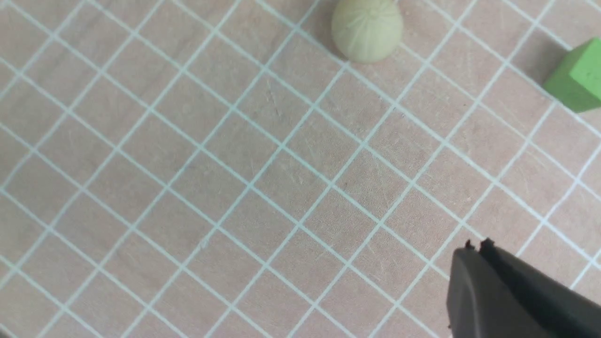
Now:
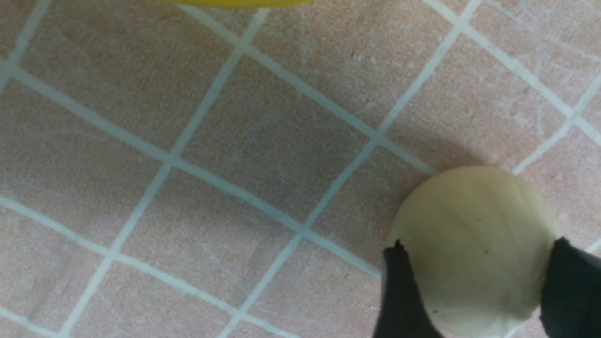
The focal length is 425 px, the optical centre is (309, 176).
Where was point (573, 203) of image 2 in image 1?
[434, 35]
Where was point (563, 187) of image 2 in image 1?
[428, 26]
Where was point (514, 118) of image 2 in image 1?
out of view
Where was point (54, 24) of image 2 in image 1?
out of view
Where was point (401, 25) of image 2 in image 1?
out of view
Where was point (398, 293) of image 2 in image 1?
on the gripper
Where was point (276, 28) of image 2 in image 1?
out of view
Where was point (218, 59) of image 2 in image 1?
out of view
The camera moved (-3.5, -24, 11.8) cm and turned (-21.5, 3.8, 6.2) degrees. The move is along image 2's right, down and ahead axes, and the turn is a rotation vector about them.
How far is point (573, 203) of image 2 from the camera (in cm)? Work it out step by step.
In image 1: (434, 35)
Lens distortion: small
With the camera's turn undone = (434, 35) rotated by (21.5, -3.8, -6.2) degrees = (400, -189)
Disparity in y = -189 - 203 = -392 px
Pixels from centre = -189 - 176 = -365 px
Depth = (focal length · move down - pixels from centre · move ahead) / disparity = (425 · (-24) - (-365) · 11.8) / (-392) = (-10200 - (-4307)) / (-392) = -5893 / (-392) = 15.0 cm
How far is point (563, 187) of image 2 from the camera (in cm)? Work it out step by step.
In image 1: (428, 26)
Lens distortion: small
With the camera's turn undone = (428, 26) rotated by (21.5, -3.8, -6.2) degrees = (393, -202)
Disparity in y = -202 - 187 = -389 px
Pixels from centre = -202 - 176 = -378 px
Depth = (focal length · move down - pixels from centre · move ahead) / disparity = (425 · (-24) - (-378) · 11.8) / (-389) = (-10200 - (-4460.4)) / (-389) = -5739.6 / (-389) = 14.8 cm
